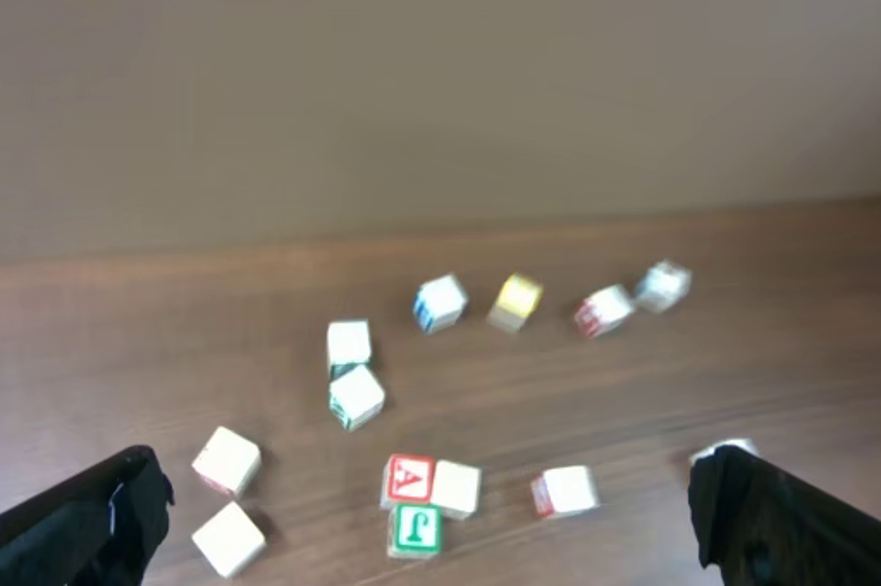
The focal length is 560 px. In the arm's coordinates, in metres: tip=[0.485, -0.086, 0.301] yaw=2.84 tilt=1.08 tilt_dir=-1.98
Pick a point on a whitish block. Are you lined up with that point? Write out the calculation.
Whitish block: pixel (455, 497)
Going straight down, the gripper lands: below the picture
Error right in the picture ~ 0.071 m
Error up in the picture ~ 0.066 m
Picture right, in the arm's axes = (cos(yaw), sin(yaw)) = (cos(2.84), sin(2.84)) = (-0.955, 0.297)
Picture up, in the arm's axes = (-sin(yaw), cos(yaw)) = (-0.297, -0.955)
Move = error right * picture right + error up * picture up = 0.071 * (-0.955, 0.297) + 0.066 * (-0.297, -0.955) = (-0.087, -0.042) m
Goal = tip + move = (0.485, -0.086) + (-0.087, -0.042) = (0.398, -0.128) m
Length of the move = sqrt((-0.087)**2 + (-0.042)**2) = 0.097 m
Lined up (within 0.02 m)? 0.097 >= 0.02, so no
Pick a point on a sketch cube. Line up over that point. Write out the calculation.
Sketch cube: pixel (443, 296)
Going straight down, the gripper lands: below the picture
Error right in the picture ~ 0.061 m
Error up in the picture ~ 0.224 m
Picture right, in the arm's axes = (cos(yaw), sin(yaw)) = (cos(2.84), sin(2.84)) = (-0.955, 0.297)
Picture up, in the arm's axes = (-sin(yaw), cos(yaw)) = (-0.297, -0.955)
Move = error right * picture right + error up * picture up = 0.061 * (-0.955, 0.297) + 0.224 * (-0.297, -0.955) = (-0.125, -0.196) m
Goal = tip + move = (0.485, -0.086) + (-0.125, -0.196) = (0.360, -0.282) m
Length of the move = sqrt((-0.125)**2 + (-0.196)**2) = 0.232 m
Already lined up (within 0.02 m)? 0.232 >= 0.02, so no
